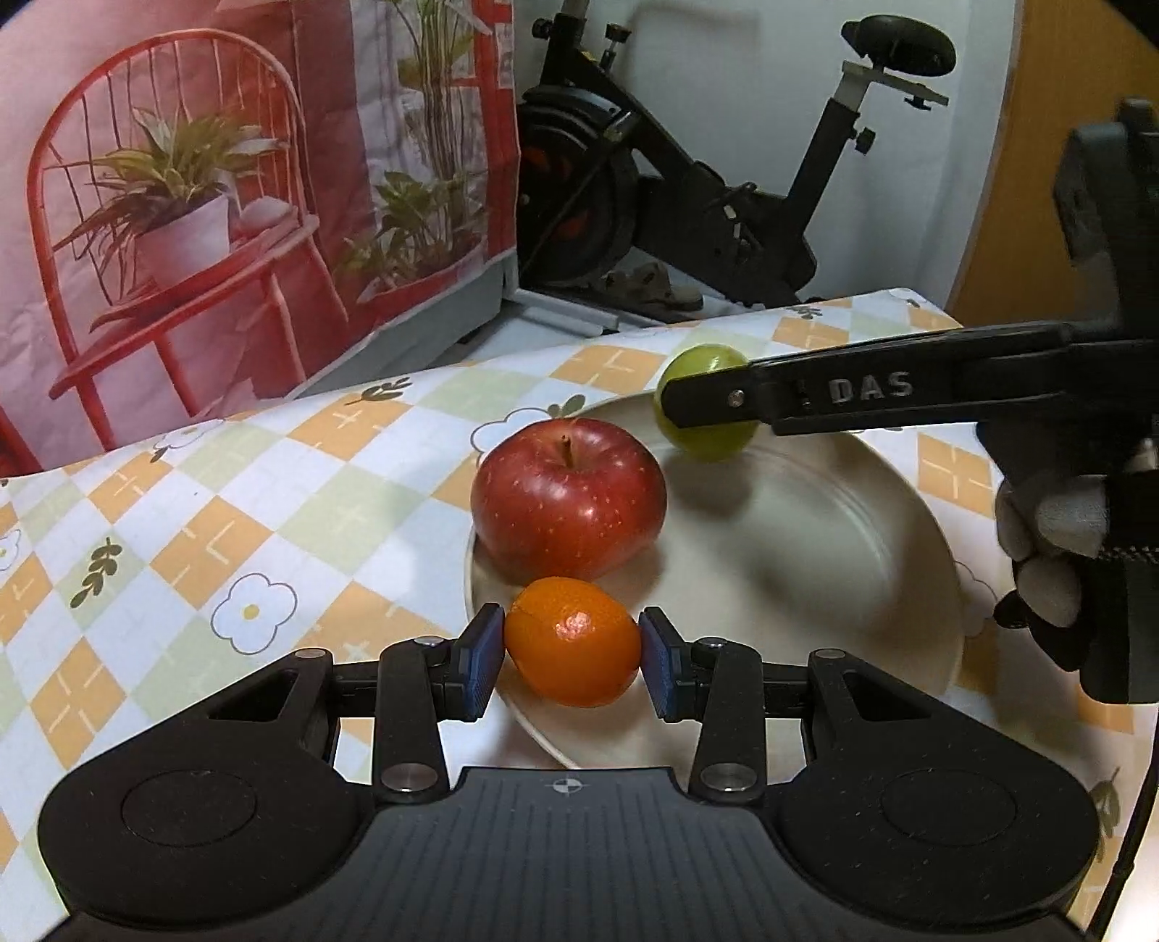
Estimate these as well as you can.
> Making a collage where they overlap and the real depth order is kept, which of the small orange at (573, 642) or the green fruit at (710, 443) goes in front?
the small orange
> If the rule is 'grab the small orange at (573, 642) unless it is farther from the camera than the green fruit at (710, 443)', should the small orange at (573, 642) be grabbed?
yes
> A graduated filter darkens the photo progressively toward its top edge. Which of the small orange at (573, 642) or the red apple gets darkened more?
the red apple
